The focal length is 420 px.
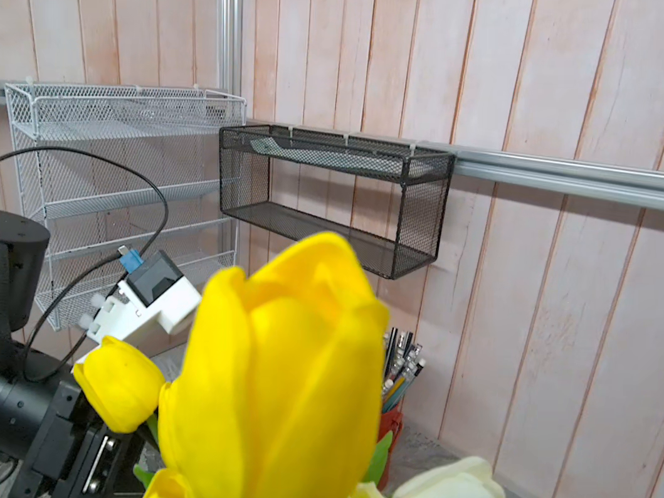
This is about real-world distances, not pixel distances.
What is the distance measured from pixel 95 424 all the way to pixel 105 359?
0.047m

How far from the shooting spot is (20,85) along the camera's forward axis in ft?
1.694

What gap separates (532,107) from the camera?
1.700 feet

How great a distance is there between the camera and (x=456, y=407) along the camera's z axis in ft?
2.138

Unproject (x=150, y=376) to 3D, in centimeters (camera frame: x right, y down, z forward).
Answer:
(-9.5, 6.2, 20.9)

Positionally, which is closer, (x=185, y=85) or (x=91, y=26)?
(x=91, y=26)

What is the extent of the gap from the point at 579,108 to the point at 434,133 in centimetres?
16.3

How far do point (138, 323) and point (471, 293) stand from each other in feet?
1.540

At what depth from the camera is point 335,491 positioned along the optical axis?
2.81 inches

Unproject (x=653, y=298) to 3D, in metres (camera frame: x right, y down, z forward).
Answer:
(0.326, 0.047, 0.489)

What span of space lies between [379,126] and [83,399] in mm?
537

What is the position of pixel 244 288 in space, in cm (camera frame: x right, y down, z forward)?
(-1.6, 0.6, 7.4)

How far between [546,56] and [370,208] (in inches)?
11.55

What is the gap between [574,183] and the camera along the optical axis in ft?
1.585

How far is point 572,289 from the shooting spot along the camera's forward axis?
1.756 ft

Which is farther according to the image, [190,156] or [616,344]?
[190,156]

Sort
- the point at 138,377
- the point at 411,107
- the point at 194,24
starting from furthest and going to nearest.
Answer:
the point at 194,24, the point at 411,107, the point at 138,377

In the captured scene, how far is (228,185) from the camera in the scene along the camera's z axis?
695 mm

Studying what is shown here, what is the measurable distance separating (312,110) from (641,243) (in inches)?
18.62

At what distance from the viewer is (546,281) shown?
550 millimetres

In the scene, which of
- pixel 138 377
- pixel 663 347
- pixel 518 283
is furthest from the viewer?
pixel 518 283

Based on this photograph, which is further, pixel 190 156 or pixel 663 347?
pixel 190 156

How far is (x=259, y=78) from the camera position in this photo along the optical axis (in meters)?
0.779
